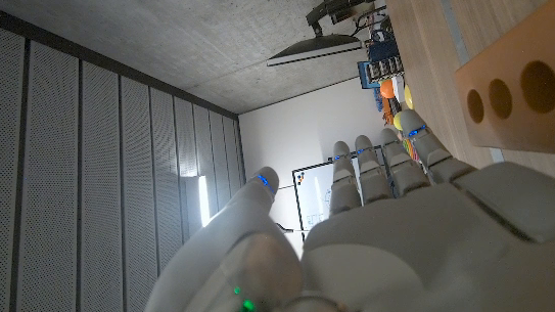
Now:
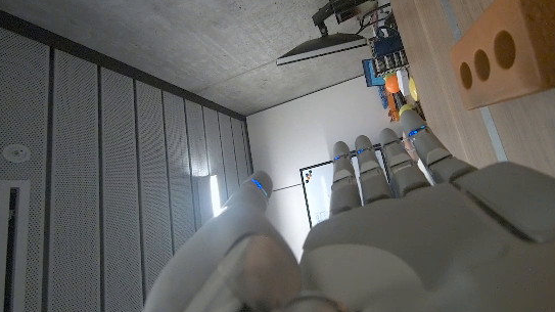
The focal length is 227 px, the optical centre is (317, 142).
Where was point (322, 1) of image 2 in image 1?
[317, 0]
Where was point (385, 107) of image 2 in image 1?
[380, 110]
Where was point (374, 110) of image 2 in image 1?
[369, 113]
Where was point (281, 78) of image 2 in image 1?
[275, 77]
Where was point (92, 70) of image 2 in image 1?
[73, 63]
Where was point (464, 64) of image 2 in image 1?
[474, 93]
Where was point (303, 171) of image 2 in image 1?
[295, 173]
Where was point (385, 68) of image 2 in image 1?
[380, 74]
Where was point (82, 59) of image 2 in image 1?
[61, 52]
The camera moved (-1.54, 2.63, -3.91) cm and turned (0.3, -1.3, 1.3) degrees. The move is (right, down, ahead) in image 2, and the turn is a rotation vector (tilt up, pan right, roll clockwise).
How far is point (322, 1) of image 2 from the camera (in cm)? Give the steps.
Match in image 1: (317, 0)
Lens distortion: small, but non-square pixels can throw off triangulation
Depth ≈ 136.0 cm
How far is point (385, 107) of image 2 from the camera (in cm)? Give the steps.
Match in image 1: (380, 110)
Lens distortion: small
Without the rotation = (380, 110) rotated by (-0.3, 1.3, -1.3) degrees = (385, 110)
Shift in y = 110 − 107 = 3 px, too small to triangulate
Depth ≈ 228.7 cm
